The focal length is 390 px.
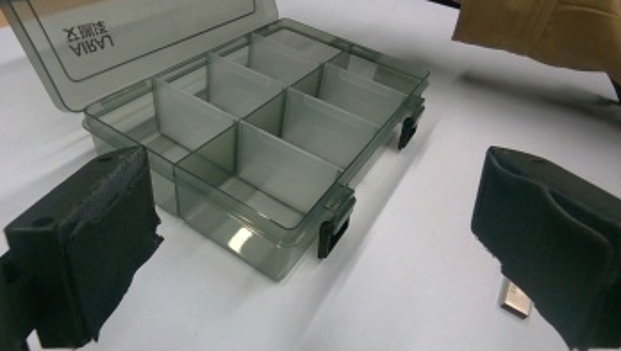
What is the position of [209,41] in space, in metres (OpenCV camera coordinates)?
(-0.073, -0.096, 0.274)

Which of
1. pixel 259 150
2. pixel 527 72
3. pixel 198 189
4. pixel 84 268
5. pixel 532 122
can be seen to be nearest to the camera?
pixel 84 268

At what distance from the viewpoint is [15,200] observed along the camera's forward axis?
0.625ft

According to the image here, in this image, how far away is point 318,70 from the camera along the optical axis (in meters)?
0.267

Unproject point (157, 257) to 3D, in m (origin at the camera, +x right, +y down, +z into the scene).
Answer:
(-0.074, 0.040, 0.181)

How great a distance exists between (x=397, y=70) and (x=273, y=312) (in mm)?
208

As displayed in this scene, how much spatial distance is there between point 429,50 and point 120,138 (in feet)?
1.196

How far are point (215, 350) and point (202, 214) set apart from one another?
61mm

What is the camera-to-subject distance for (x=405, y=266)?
204 mm

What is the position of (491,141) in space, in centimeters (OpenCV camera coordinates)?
(14.2, -2.7, 31.4)

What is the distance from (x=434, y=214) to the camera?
23.8 centimetres

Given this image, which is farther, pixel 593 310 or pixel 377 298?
pixel 377 298

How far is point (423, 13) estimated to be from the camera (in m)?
0.536

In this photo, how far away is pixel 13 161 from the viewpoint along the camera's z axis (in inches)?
8.30

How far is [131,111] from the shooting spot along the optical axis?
0.216 m

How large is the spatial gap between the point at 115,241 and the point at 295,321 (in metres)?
0.111

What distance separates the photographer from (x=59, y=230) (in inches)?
2.37

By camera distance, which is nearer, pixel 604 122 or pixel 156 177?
pixel 156 177

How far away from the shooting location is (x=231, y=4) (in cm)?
29.0

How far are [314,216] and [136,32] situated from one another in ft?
0.557

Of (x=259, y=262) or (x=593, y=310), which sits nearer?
(x=593, y=310)

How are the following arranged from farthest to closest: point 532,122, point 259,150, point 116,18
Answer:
1. point 532,122
2. point 116,18
3. point 259,150

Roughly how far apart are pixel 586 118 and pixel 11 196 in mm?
454
